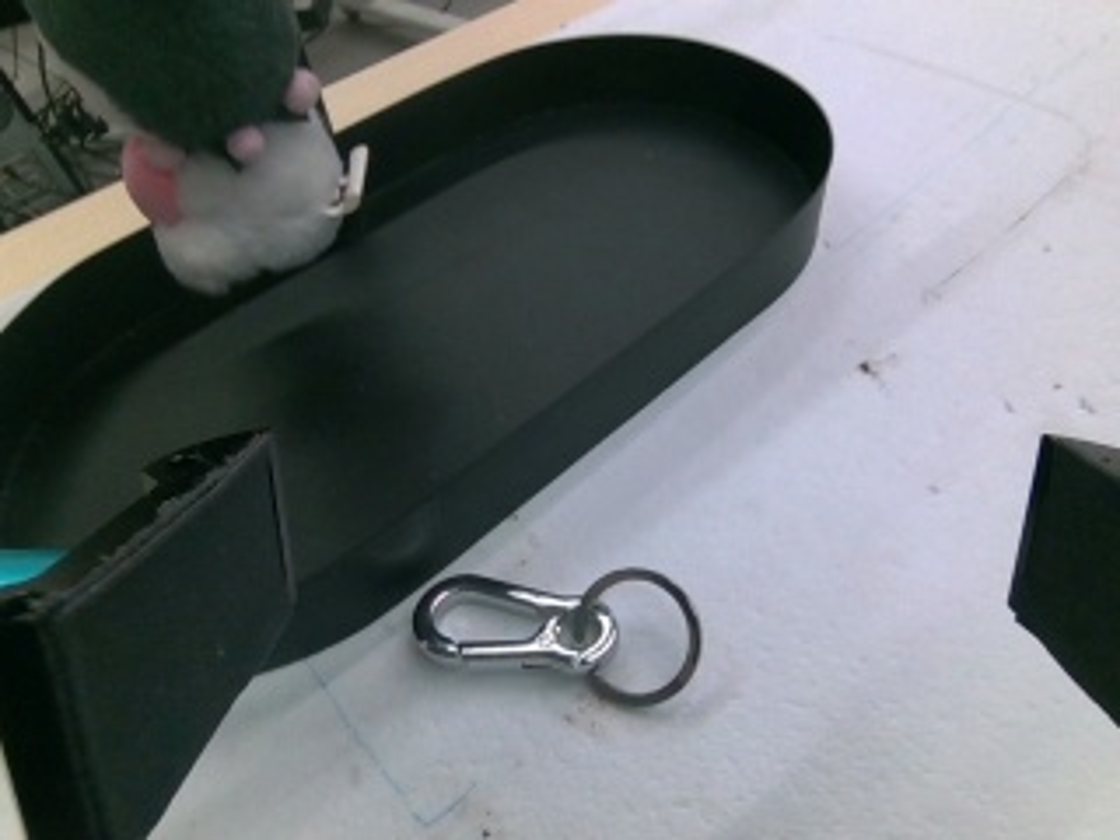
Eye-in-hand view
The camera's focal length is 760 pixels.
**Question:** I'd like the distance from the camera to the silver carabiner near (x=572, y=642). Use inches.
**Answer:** ~6.9 in

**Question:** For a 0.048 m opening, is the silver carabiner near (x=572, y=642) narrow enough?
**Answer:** yep

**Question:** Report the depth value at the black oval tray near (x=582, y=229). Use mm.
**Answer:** ~278 mm

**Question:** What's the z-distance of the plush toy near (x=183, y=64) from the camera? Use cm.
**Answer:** ~17.8 cm

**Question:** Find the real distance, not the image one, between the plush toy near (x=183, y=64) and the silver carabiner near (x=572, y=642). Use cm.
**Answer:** ~16.3 cm

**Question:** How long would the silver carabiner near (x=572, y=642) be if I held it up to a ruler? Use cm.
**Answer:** ~4.8 cm

